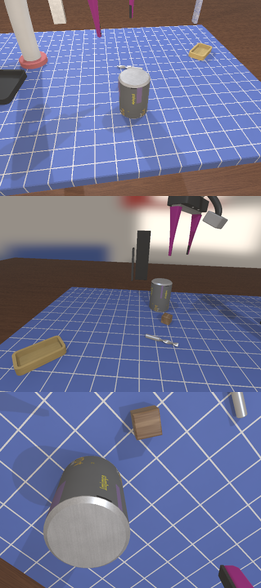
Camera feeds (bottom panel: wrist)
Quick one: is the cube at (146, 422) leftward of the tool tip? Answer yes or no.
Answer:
No
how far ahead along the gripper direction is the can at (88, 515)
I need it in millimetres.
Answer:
Approximately 98mm
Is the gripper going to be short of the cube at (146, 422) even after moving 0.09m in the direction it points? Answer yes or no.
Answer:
Yes
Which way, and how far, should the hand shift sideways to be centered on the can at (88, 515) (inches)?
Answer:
0.5in left
